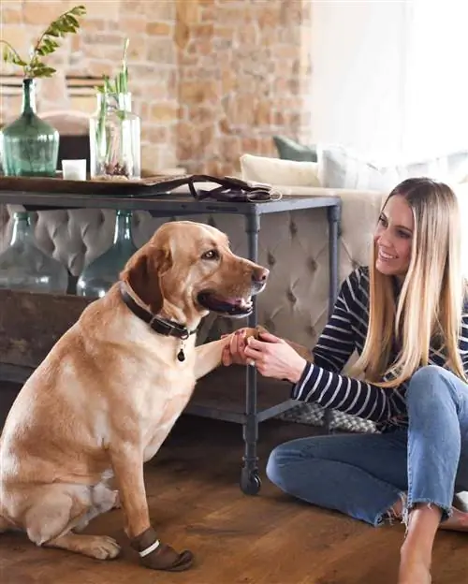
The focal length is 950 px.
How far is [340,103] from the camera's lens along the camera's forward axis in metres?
5.94

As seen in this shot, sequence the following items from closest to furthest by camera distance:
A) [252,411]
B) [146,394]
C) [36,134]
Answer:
1. [146,394]
2. [252,411]
3. [36,134]

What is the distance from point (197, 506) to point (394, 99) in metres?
3.76

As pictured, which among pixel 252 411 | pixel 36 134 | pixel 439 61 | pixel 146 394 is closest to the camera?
pixel 146 394

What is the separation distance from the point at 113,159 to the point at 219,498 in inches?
46.1

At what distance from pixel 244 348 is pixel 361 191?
0.89 meters

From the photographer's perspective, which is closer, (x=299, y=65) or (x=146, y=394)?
(x=146, y=394)

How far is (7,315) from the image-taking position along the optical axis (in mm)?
3215

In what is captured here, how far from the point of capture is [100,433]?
221cm

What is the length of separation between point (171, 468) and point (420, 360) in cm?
97

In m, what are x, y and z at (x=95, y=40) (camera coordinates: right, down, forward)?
(-0.88, -1.60, 6.07)

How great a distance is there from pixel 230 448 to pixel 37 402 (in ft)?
3.37

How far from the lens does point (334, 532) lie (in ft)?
7.92

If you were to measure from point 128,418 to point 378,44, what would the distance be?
415 centimetres

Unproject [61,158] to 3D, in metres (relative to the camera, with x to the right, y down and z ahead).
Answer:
(-0.74, -0.58, 4.11)

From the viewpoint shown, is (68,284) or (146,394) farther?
(68,284)

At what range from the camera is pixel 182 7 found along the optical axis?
6469 mm

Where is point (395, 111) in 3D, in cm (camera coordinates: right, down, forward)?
(97, -109, 576)

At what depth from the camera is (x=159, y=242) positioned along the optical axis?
2.19 metres

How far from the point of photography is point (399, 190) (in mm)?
2361

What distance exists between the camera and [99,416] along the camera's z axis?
7.23 ft

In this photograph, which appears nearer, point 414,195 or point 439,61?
point 414,195

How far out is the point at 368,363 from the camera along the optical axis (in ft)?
7.97
